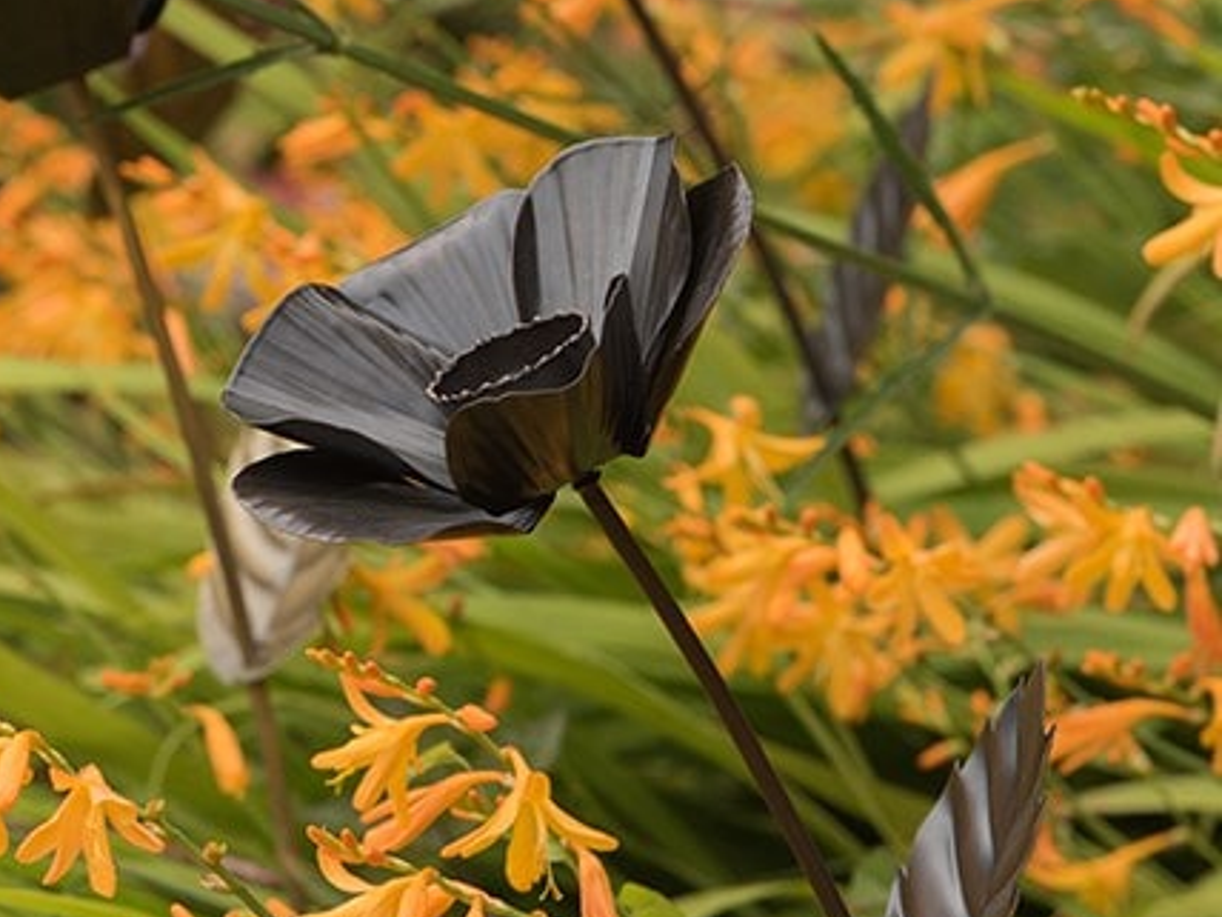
1. Distance of the dark metal leaf at pixel x=857, y=281 from the lens? (in centimeters) Number only.
104.4
2. The black metal poppy flower at pixel x=492, y=352: how long? (in centimeters) Number only.
10.3
